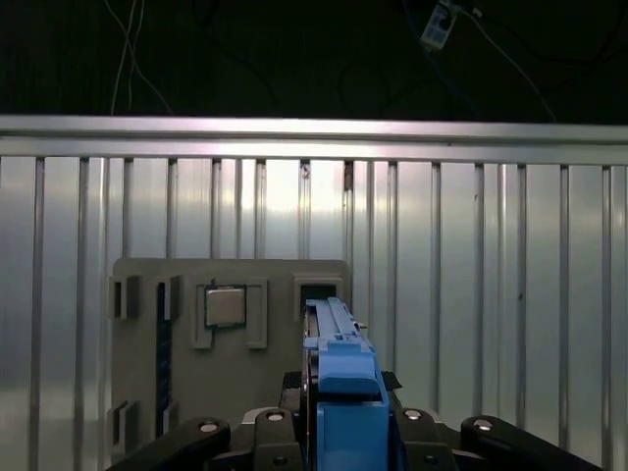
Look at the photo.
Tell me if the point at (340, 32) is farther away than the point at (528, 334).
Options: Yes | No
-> Yes
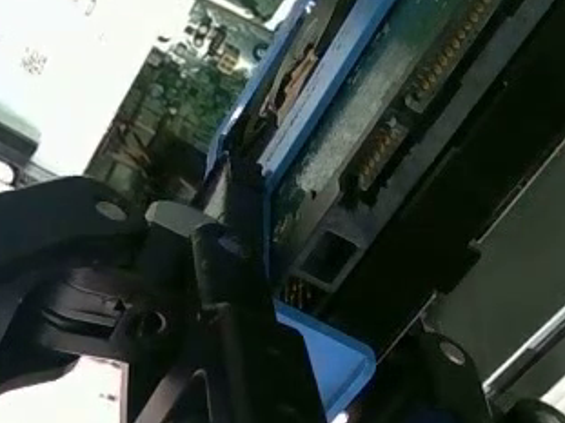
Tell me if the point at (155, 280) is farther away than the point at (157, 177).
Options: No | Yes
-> No
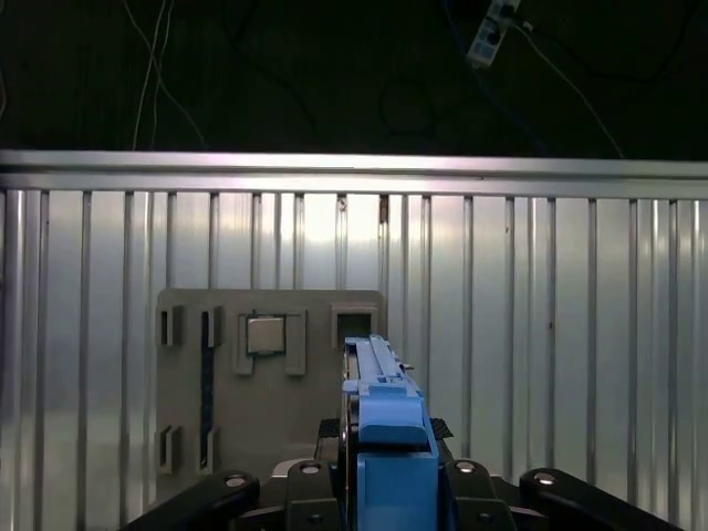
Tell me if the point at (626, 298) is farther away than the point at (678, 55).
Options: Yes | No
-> No
